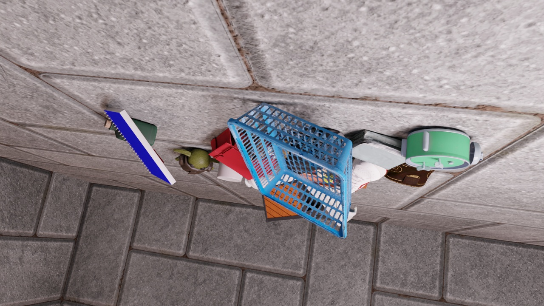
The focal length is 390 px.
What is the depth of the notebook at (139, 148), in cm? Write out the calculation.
Edge pixels: (112, 108), (170, 184)
Physical span across the view ≈ 23.8 cm
Span in pixels = sqrt((170 - 112)^2 + (184 - 108)^2) = 96 px
Distance = focal length * physical span / span in pixels = 390 * 23.8 / 96 = 96.7 cm
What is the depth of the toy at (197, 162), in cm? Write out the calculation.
Edge pixels: (178, 162), (218, 162)
Physical span across the view ≈ 14.1 cm
Span in pixels = 218 - 178 = 40 px
Distance = focal length * physical span / span in pixels = 390 * 14.1 / 40 = 137.5 cm
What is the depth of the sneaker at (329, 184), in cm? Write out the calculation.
Edge pixels: (311, 171), (351, 219)
Physical span across the view ≈ 21.3 cm
Span in pixels = sqrt((351 - 311)^2 + (219 - 171)^2) = 62 px
Distance = focal length * physical span / span in pixels = 390 * 21.3 / 62 = 134.0 cm
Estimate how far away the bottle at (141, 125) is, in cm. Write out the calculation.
Edge pixels: (104, 124), (156, 134)
Physical span across the view ≈ 14.6 cm
Span in pixels = sqrt((156 - 104)^2 + (134 - 124)^2) = 53 px
Distance = focal length * physical span / span in pixels = 390 * 14.6 / 53 = 107.4 cm
